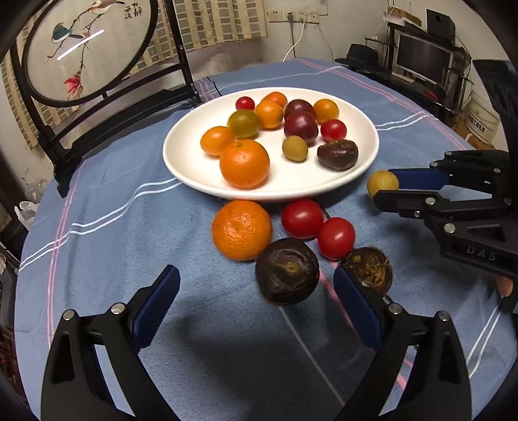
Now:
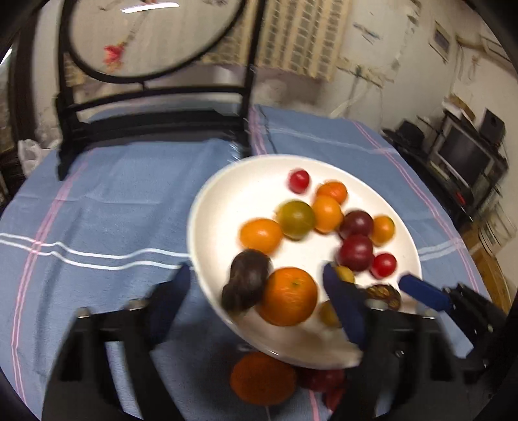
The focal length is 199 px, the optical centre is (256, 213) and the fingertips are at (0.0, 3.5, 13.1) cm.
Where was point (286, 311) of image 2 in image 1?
[240, 168]
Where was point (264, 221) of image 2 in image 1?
[214, 128]
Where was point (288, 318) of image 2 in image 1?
[245, 174]
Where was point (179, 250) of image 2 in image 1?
[166, 179]
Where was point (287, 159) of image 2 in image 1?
[231, 95]
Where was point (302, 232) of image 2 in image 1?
[251, 130]
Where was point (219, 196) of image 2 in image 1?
[183, 134]
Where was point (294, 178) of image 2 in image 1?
[239, 104]
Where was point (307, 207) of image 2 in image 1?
[249, 112]
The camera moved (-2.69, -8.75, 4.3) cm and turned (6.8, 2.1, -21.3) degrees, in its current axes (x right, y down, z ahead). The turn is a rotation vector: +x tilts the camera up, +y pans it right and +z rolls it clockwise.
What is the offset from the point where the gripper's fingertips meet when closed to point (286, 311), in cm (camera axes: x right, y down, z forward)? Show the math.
Match in image 1: (240, 168)
Lens distortion: too large to triangulate
Estimated depth: about 12.0 cm
Right of the camera: about 2.0 cm
Down from the camera: about 6.6 cm
From the fingertips = (right, down, depth) - fingertips = (2.0, 6.6, 12.0) - (0.0, 3.5, 13.1) = (2.0, 3.1, -1.1) cm
Is that point where the fingertips would close? no
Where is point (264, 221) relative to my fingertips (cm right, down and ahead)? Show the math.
Match in image 1: (214, 128)
Lens distortion: too large to triangulate
Estimated depth: about 16.9 cm
Right of the camera = (x - centre x) * depth / focal length = (264 - 256) * 16.9 / 199 = 0.7 cm
Down from the camera = (y - centre y) * depth / focal length = (221 - 213) * 16.9 / 199 = 0.7 cm
From the fingertips = (right, down, depth) - fingertips = (0.7, 0.7, 16.9) - (0.0, 3.5, 13.1) = (0.7, -2.8, 3.8) cm
Is that point where the fingertips would close? no
